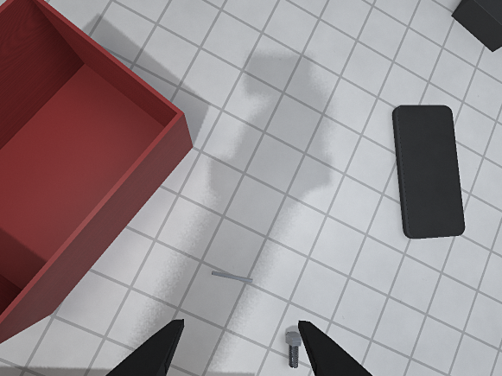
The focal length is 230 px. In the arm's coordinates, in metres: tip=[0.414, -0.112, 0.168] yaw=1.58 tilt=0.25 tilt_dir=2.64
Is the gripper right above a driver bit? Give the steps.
Driver bit: pixel (231, 277)
Spot straight below the gripper: (225, 265)
Gap right in the image ≈ 0.007 m
Gap up in the image ≈ -0.012 m
Image right, in the arm's axes = (cos(yaw), sin(yaw)) = (cos(1.58), sin(1.58)) = (-0.009, 1.000)
Image up, in the arm's axes = (-sin(yaw), cos(yaw)) = (-1.000, -0.009)
Move = gap right × image right + gap up × image up = 0.007 × (-0.009, 1.000) + (-0.012) × (-1.000, -0.009) = (0.012, 0.007) m
New position = tip + move = (0.414, -0.112) + (0.012, 0.007) = (0.426, -0.105) m
Length of the move = √(0.012² + 0.007²) = 0.014 m
Lined up (within 0.02 m)? 0.014 < 0.02, so yes
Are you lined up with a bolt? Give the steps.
Bolt: pixel (293, 347)
Spot straight below the gripper: (225, 265)
Gap right in the image ≈ 0.070 m
Gap up in the image ≈ -0.083 m
Image right, in the arm's axes = (cos(yaw), sin(yaw)) = (cos(1.58), sin(1.58)) = (-0.009, 1.000)
Image up, in the arm's axes = (-sin(yaw), cos(yaw)) = (-1.000, -0.009)
Move = gap right × image right + gap up × image up = 0.070 × (-0.009, 1.000) + (-0.083) × (-1.000, -0.009) = (0.082, 0.071) m
New position = tip + move = (0.414, -0.112) + (0.082, 0.071) = (0.496, -0.041) m
Length of the move = √(0.082² + 0.071²) = 0.108 m
Lined up (within 0.02 m)? 0.108 ≥ 0.02, so no
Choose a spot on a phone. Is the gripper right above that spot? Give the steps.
Phone: pixel (428, 171)
Spot straight below the gripper: (225, 265)
Gap right in the image ≈ 0.238 m
Gap up in the image ≈ 0.107 m
Image right, in the arm's axes = (cos(yaw), sin(yaw)) = (cos(1.58), sin(1.58)) = (-0.009, 1.000)
Image up, in the arm's axes = (-sin(yaw), cos(yaw)) = (-1.000, -0.009)
Move = gap right × image right + gap up × image up = 0.238 × (-0.009, 1.000) + 0.107 × (-1.000, -0.009) = (-0.109, 0.237) m
New position = tip + move = (0.414, -0.112) + (-0.109, 0.237) = (0.305, 0.125) m
Length of the move = √((-0.109)² + 0.237²) = 0.261 m
Lined up (within 0.02 m)? 0.261 ≥ 0.02, so no
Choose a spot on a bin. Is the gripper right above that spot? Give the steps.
Bin: pixel (50, 163)
Spot straight below the gripper: (225, 265)
Gap right in the image ≈ -0.174 m
Gap up in the image ≈ 0.103 m
Image right, in the arm's axes = (cos(yaw), sin(yaw)) = (cos(1.58), sin(1.58)) = (-0.009, 1.000)
Image up, in the arm's axes = (-sin(yaw), cos(yaw)) = (-1.000, -0.009)
Move = gap right × image right + gap up × image up = -0.174 × (-0.009, 1.000) + 0.103 × (-1.000, -0.009) = (-0.101, -0.175) m
New position = tip + move = (0.414, -0.112) + (-0.101, -0.175) = (0.313, -0.287) m
Length of the move = √((-0.101)² + (-0.175)²) = 0.202 m
Lined up (within 0.02 m)? 0.202 ≥ 0.02, so no
